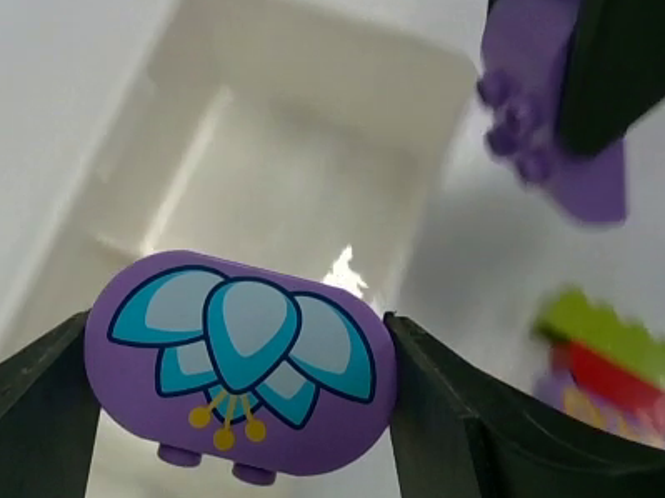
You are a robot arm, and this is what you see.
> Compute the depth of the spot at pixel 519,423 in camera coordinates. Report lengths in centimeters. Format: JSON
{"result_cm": 8.5}
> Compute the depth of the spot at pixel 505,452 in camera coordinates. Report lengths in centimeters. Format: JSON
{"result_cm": 7.3}
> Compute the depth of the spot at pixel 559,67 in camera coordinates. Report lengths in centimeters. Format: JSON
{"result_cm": 15.0}
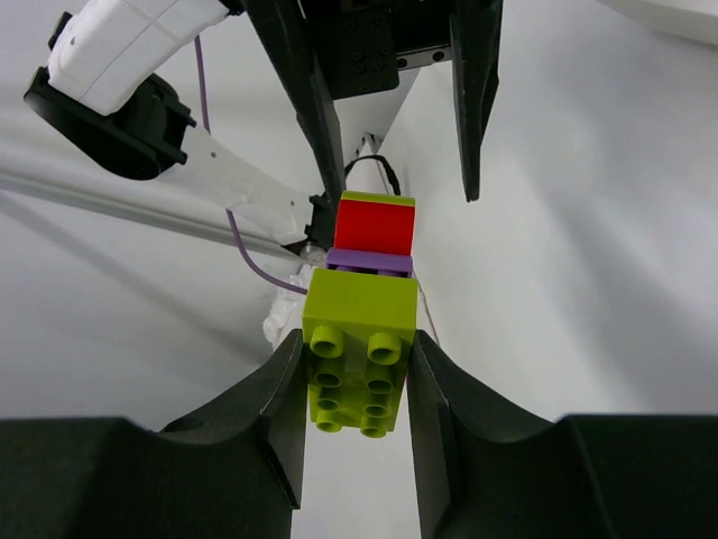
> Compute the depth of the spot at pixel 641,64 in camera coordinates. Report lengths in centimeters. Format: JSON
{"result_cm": 35.3}
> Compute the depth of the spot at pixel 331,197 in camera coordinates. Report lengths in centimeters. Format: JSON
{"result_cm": 21.3}
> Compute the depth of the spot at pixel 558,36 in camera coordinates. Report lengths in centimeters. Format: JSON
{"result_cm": 45.0}
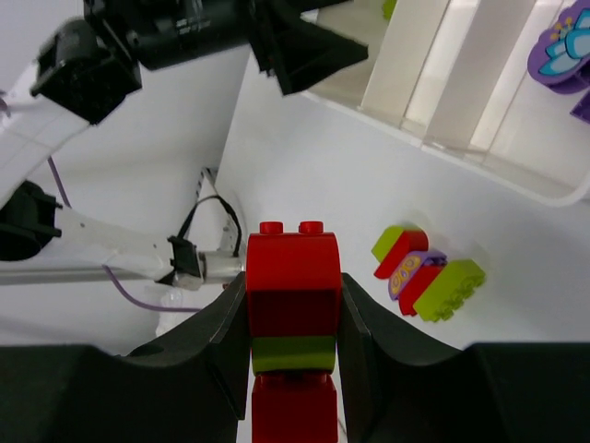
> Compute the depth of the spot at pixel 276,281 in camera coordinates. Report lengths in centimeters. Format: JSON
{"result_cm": 11.8}
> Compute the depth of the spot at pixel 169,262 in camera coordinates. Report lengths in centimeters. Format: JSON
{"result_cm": 62.0}
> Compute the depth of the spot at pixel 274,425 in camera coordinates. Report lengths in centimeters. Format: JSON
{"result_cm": 12.7}
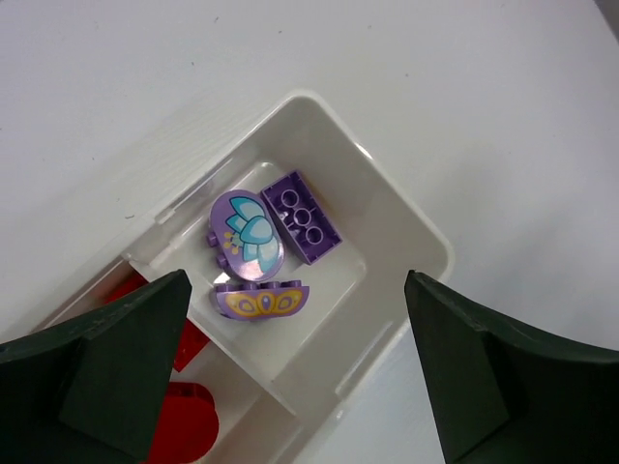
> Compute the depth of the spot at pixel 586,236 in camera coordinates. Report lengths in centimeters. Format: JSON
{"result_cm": 39.0}
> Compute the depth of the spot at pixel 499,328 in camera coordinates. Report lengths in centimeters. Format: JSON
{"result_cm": 8.6}
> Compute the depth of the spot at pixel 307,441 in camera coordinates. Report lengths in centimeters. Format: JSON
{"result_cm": 19.1}
